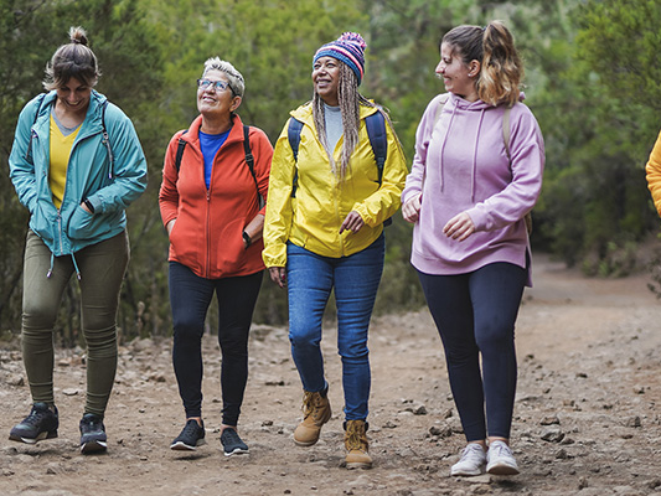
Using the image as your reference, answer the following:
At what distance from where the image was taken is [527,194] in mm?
4539

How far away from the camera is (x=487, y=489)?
456 cm

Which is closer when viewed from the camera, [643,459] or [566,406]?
[643,459]

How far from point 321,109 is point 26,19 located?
24.1 ft

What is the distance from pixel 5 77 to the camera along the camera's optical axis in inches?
443

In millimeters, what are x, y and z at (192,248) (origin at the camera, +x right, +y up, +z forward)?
(-702, -3, 5268)

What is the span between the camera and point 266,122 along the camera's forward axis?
18858 millimetres

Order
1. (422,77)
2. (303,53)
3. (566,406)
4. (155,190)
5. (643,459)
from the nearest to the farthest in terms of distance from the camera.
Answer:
1. (643,459)
2. (566,406)
3. (155,190)
4. (303,53)
5. (422,77)

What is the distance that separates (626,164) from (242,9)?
12818 mm

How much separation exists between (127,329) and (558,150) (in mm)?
20656

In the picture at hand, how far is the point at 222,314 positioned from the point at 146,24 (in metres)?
8.89

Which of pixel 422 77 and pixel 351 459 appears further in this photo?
pixel 422 77

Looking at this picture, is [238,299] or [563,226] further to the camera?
[563,226]

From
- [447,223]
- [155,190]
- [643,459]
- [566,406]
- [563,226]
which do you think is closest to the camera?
[447,223]

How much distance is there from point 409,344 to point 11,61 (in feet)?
18.5

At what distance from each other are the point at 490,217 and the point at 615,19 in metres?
8.23

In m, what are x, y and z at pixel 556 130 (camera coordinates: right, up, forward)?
(6.18, 3.21, 28.75)

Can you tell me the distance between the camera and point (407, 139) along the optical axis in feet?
68.3

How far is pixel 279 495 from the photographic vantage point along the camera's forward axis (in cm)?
454

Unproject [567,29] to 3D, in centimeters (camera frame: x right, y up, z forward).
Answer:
(623, 577, 2762)

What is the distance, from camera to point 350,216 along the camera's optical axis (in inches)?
193

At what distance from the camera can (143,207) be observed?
14.3 m

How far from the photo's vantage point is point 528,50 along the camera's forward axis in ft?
89.9
